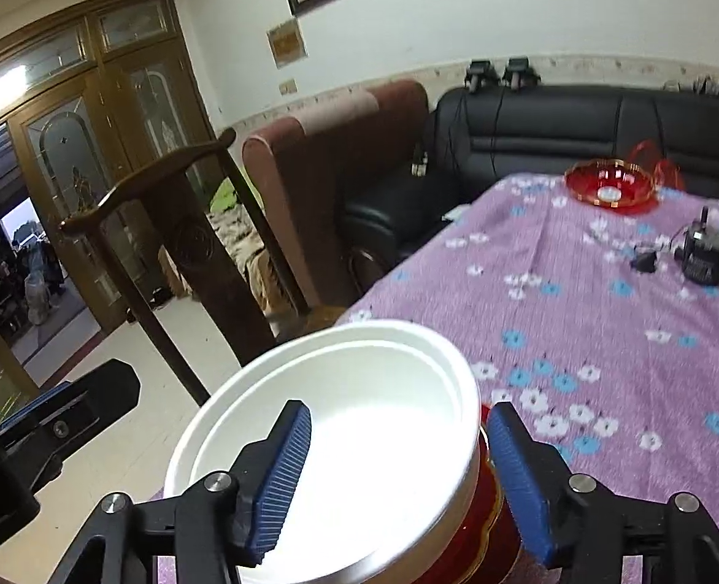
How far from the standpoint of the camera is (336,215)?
1.490 metres

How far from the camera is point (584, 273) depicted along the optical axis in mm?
389

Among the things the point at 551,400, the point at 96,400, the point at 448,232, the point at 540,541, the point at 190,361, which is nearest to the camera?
the point at 540,541

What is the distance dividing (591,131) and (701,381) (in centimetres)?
127.1

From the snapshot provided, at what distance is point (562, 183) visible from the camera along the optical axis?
1.915 ft

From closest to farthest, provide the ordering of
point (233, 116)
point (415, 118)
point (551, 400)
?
point (551, 400)
point (415, 118)
point (233, 116)

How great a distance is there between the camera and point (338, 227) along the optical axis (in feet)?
4.931

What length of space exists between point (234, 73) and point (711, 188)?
3.112 metres

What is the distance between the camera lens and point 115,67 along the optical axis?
211.8cm

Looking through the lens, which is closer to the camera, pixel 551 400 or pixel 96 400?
pixel 96 400

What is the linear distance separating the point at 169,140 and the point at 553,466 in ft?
11.105

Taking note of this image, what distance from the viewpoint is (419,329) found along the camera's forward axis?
17.9 centimetres

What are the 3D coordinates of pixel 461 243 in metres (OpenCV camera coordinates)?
(0.139, -0.067, 0.504)

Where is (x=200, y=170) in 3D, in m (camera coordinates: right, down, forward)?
(-1.397, -1.057, 2.954)

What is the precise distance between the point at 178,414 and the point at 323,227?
109.7 cm

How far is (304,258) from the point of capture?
1.444 metres

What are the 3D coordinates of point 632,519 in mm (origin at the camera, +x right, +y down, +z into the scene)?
(58, 49, 54)

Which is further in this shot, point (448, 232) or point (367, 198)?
point (367, 198)

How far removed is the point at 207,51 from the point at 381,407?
3424 millimetres

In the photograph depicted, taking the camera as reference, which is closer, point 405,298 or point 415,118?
point 405,298

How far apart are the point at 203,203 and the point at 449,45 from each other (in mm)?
2348

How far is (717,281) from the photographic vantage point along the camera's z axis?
0.291 m

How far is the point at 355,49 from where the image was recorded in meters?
1.838
